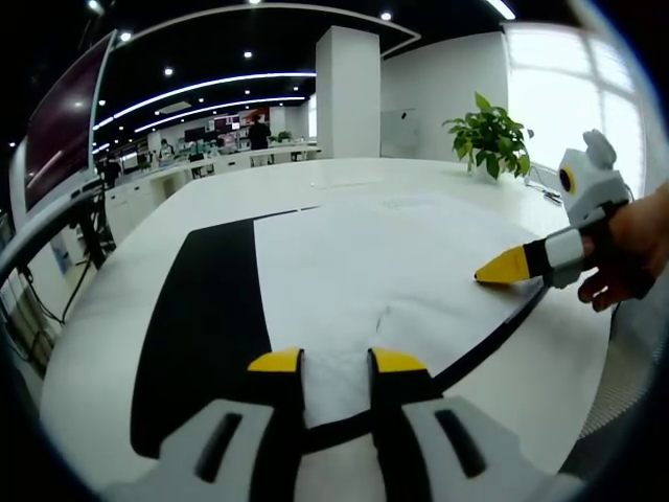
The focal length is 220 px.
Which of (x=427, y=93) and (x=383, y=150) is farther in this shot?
(x=383, y=150)

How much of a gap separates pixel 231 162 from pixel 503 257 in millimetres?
2368

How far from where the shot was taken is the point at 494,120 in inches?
23.54

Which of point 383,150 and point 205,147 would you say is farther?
point 205,147

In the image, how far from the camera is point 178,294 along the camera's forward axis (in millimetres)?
167

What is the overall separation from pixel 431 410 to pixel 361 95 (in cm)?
317.3

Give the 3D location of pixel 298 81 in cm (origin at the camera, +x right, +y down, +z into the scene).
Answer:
(-110.5, -484.9, 485.7)

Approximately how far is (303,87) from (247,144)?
10.356 ft

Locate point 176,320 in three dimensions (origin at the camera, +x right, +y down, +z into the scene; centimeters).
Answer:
(-13.2, 5.7, 13.8)

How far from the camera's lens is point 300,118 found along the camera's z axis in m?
6.17

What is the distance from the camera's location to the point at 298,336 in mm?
133

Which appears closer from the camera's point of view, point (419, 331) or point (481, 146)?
point (419, 331)

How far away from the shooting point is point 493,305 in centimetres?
13.6

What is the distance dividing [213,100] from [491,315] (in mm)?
7357

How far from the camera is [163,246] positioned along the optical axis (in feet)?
0.84

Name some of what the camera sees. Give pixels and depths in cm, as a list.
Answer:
- potted plant [489, 140]: 60.5 cm

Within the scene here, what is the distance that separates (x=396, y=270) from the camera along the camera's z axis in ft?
0.62

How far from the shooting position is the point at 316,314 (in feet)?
0.49
